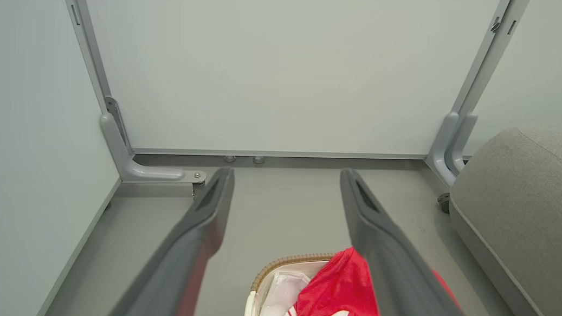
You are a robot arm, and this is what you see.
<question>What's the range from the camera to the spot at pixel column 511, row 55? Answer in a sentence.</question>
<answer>In this image, the depth of the spot at pixel column 511, row 55 is roughly 745 mm.</answer>
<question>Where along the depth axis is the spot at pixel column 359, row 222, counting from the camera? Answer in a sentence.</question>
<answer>Measured from the camera, the spot at pixel column 359, row 222 is 92 mm away.</answer>
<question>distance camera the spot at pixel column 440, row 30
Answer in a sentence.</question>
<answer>From the viewpoint of this photo, the spot at pixel column 440, row 30 is 704 mm away.</answer>
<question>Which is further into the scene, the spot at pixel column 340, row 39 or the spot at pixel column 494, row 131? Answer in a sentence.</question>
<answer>Between the spot at pixel column 340, row 39 and the spot at pixel column 494, row 131, the object deeper in the scene is the spot at pixel column 494, row 131.</answer>
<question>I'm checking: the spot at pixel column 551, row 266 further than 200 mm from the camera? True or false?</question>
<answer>True</answer>
